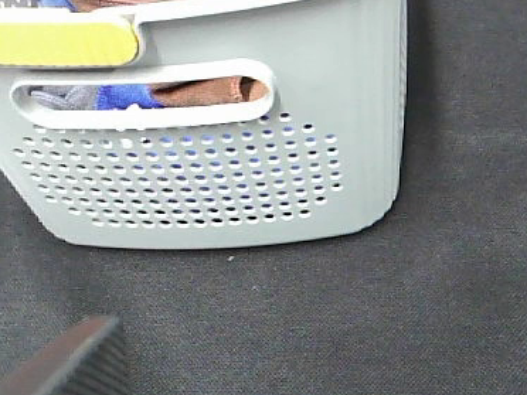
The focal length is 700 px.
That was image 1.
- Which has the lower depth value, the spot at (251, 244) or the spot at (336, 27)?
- The spot at (336, 27)
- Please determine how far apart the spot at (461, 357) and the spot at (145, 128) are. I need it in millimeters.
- Roughly 203 millimetres
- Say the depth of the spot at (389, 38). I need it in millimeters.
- Roughly 319 millimetres
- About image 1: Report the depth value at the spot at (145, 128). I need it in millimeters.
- Roughly 338 millimetres
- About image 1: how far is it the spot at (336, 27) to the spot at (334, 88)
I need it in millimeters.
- Roughly 37 millimetres
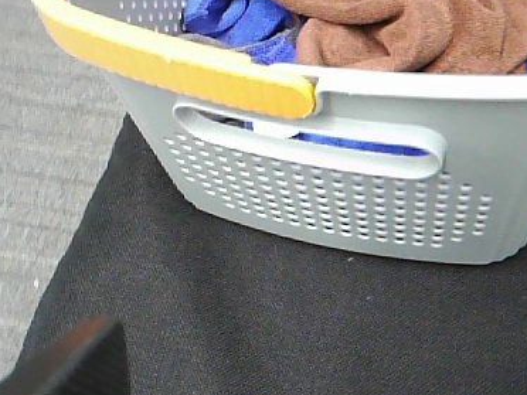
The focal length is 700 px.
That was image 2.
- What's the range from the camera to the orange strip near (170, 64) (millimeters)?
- Roughly 274 millimetres
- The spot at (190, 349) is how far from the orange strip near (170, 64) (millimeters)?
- Roughly 199 millimetres
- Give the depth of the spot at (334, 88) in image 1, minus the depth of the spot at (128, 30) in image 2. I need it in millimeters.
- 44 millimetres
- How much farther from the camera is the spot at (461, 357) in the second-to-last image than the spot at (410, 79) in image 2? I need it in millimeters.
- 124 millimetres
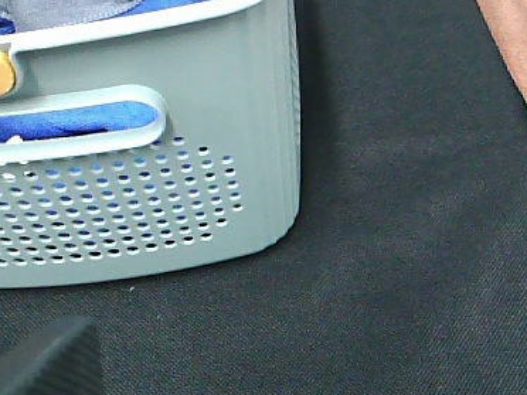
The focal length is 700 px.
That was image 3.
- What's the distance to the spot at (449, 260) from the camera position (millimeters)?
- Roughly 417 millimetres
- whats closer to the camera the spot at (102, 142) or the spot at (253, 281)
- The spot at (102, 142)
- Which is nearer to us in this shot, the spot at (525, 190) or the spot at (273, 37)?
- The spot at (273, 37)
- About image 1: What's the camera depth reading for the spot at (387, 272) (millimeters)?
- Roughly 410 millimetres
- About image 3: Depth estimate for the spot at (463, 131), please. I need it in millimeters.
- Roughly 483 millimetres
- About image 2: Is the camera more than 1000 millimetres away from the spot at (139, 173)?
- Nope
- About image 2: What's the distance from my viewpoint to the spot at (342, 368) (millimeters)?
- Roughly 394 millimetres
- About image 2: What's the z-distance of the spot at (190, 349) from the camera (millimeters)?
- Roughly 415 millimetres
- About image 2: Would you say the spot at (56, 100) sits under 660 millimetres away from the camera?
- Nope
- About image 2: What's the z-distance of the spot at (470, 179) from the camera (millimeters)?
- Roughly 305 millimetres
